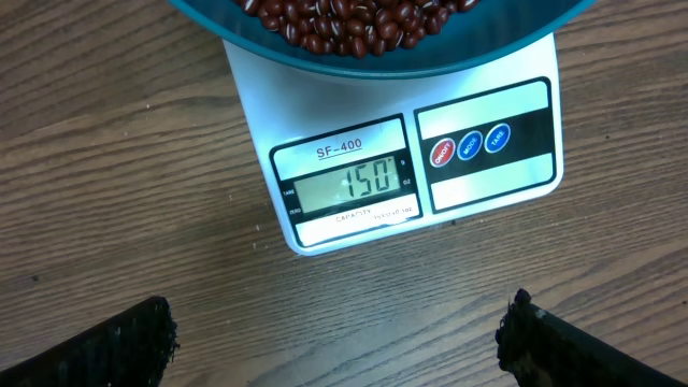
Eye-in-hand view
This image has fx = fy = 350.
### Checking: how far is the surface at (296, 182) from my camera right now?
0.178 meters

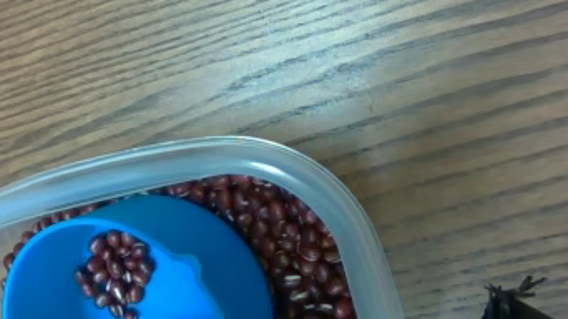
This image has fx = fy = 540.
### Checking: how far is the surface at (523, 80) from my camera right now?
0.207 meters

